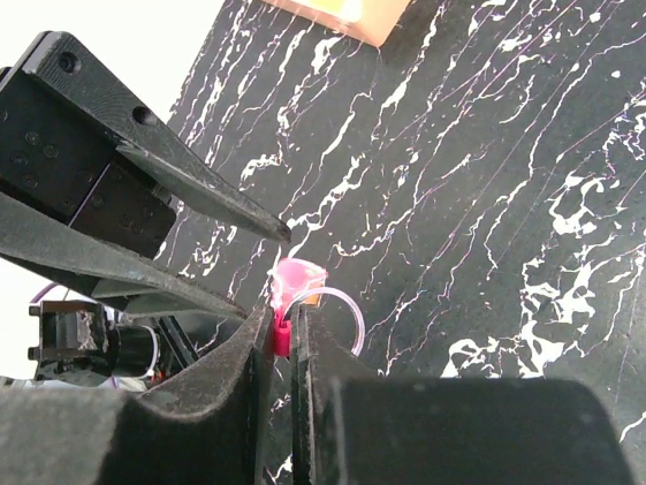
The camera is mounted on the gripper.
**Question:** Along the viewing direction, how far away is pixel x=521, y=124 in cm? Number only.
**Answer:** 33.6

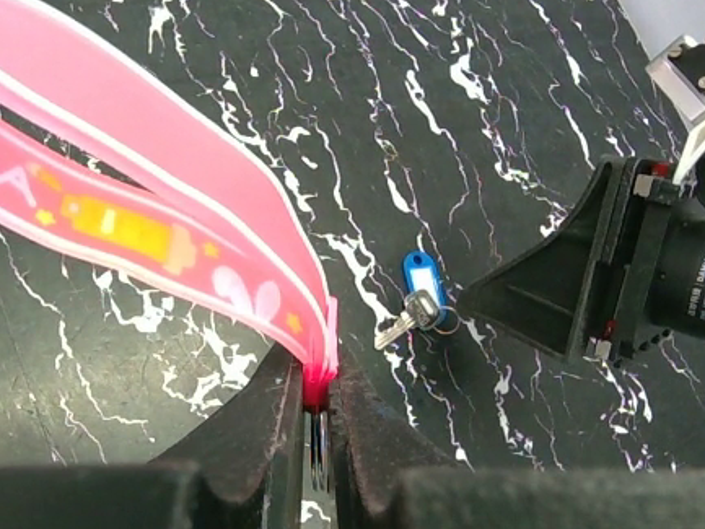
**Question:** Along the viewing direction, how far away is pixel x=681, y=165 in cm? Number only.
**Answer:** 29.1

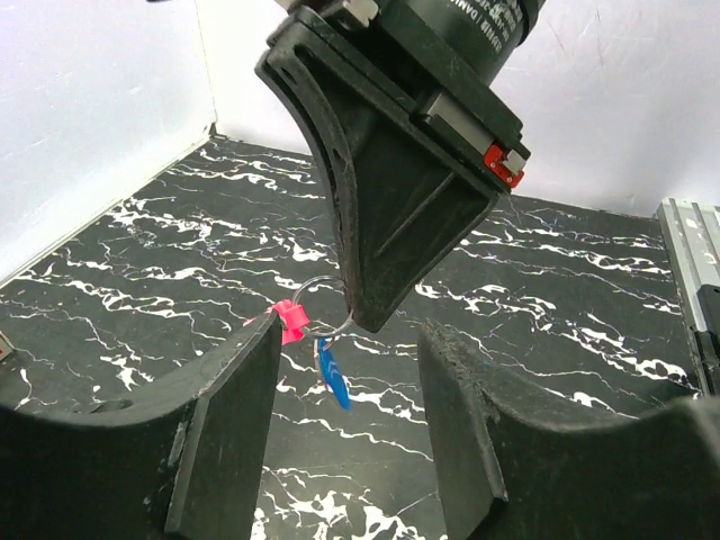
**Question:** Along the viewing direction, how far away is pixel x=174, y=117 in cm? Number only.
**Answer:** 72.1

